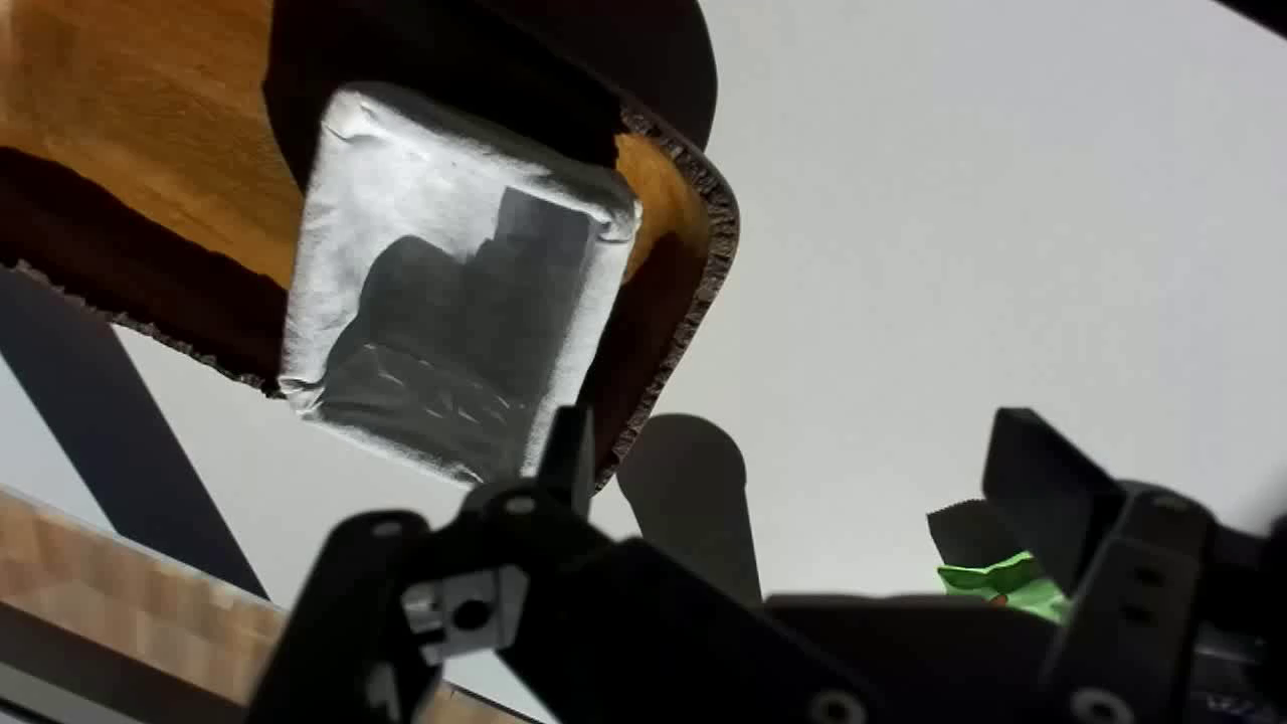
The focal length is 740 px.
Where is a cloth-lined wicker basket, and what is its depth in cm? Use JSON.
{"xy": [457, 287], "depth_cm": 42.9}
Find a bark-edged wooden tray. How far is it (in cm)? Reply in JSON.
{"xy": [150, 132], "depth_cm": 43.4}
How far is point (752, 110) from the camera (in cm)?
39.6
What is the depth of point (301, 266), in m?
0.36
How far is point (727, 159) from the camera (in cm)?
40.8
